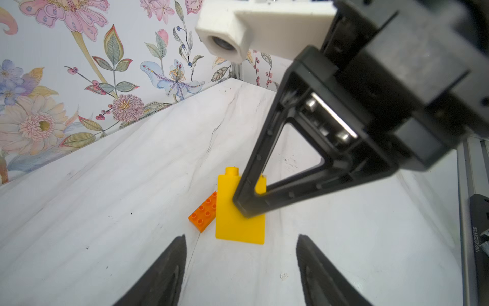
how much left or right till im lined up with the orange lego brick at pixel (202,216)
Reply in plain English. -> Probably 6.5 centimeters to the left.
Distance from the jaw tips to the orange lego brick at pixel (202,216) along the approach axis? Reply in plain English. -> 14.5 centimeters in the pointing direction.
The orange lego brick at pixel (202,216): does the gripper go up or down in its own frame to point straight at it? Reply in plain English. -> It's down.
